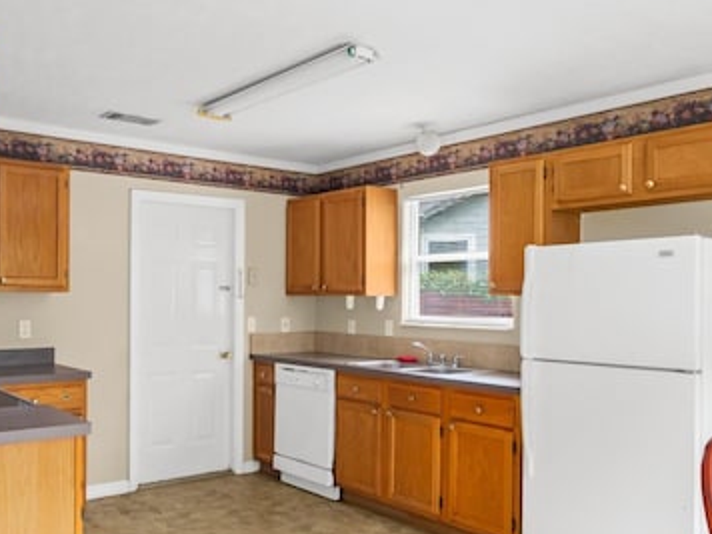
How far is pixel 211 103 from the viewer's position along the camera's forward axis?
4.01 meters

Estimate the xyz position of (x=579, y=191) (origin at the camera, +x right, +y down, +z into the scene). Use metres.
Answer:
(1.12, -0.38, 3.84)

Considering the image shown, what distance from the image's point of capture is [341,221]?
5.27 m

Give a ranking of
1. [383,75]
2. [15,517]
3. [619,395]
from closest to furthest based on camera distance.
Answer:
[15,517] → [619,395] → [383,75]

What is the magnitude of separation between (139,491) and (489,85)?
3.41 meters

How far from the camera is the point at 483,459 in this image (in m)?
3.85

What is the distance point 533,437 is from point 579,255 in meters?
0.84

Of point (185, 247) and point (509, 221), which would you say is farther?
point (185, 247)

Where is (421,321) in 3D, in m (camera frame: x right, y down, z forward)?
(0.44, 0.39, 5.09)

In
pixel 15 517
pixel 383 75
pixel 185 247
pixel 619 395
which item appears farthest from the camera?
pixel 185 247

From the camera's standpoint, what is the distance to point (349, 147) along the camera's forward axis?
207 inches

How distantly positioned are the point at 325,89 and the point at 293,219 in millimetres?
1970

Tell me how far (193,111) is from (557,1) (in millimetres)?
2182

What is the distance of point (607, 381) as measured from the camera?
3057 millimetres

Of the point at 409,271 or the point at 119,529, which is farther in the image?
the point at 409,271

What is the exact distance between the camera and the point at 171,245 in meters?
5.07

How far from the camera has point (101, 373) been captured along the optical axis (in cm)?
465

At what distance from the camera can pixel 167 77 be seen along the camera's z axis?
11.7 ft

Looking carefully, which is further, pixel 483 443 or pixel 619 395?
pixel 483 443

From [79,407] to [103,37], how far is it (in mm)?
2120

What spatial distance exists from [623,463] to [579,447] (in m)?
0.19

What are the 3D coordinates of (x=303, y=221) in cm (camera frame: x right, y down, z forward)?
(-42, -35, 559)

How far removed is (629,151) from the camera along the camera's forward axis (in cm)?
367
